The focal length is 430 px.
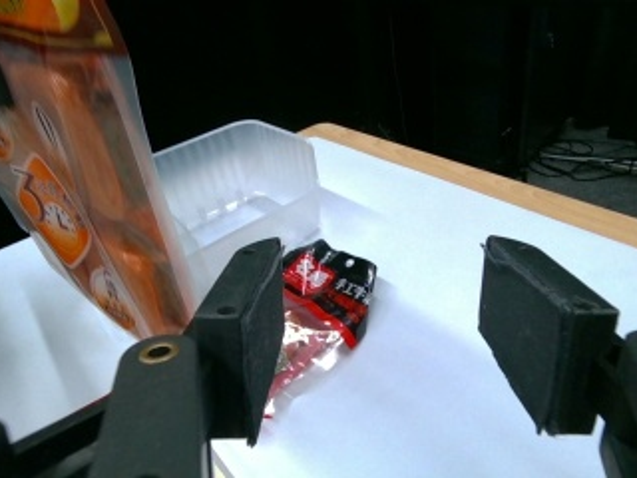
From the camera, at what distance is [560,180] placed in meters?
1.674

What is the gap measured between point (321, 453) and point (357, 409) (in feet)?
0.117

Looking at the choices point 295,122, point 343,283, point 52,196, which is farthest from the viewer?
point 295,122

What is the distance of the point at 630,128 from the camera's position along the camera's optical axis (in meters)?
1.758

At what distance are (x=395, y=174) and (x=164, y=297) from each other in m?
0.372

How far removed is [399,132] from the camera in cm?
168.1

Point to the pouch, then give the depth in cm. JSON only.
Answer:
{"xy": [329, 289], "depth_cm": 35.7}

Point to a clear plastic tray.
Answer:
(235,184)

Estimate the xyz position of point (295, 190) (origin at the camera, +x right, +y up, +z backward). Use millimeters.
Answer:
(-24, 53, -471)

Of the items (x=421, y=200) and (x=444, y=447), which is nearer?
(x=444, y=447)

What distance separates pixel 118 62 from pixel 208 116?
127.9 cm

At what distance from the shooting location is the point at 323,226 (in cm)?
46.1

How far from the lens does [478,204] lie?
1.459 ft

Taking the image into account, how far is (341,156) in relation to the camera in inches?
23.45

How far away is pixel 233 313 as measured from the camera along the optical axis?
69 millimetres

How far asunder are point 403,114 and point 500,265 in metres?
1.645

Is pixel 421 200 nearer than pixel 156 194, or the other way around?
pixel 156 194

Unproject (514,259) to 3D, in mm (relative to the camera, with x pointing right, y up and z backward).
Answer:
(39, -4, -84)

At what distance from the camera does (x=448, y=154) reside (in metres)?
1.757
